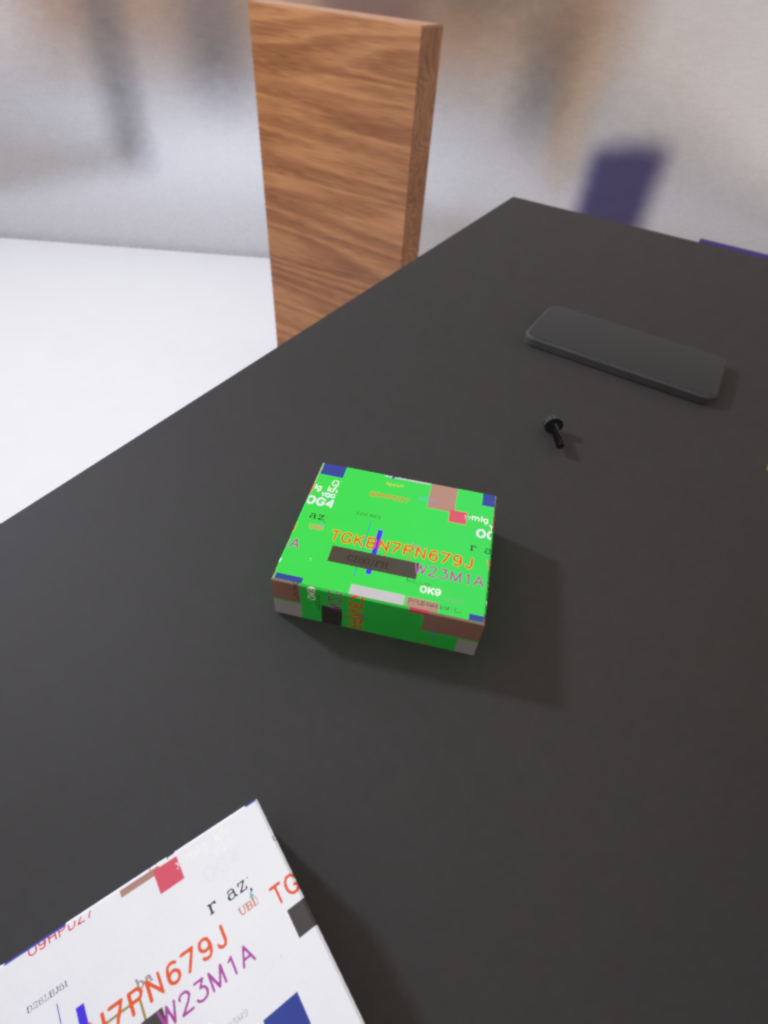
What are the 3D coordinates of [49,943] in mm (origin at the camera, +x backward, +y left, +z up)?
(-135, 84, -109)

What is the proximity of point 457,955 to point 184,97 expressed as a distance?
8.760ft

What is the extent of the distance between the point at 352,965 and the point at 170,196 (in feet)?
9.045

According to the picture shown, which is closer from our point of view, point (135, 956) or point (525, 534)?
point (135, 956)

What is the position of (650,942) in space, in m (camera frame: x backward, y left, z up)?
(-0.167, -0.083, -0.134)

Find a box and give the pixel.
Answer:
(390, 558)

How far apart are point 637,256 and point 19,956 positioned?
26.90 inches

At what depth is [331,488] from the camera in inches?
10.22

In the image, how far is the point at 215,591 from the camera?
24.5 centimetres

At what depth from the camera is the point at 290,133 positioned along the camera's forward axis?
1404mm

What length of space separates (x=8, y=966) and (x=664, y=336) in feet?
1.715

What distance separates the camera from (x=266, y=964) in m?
0.135

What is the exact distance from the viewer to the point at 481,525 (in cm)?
24.9

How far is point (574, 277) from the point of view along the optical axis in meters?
0.520

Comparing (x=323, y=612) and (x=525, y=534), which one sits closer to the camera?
(x=323, y=612)

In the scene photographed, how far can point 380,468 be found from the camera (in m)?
0.310

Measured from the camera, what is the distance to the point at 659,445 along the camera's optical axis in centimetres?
34.3

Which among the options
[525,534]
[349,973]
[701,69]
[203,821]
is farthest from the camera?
[701,69]
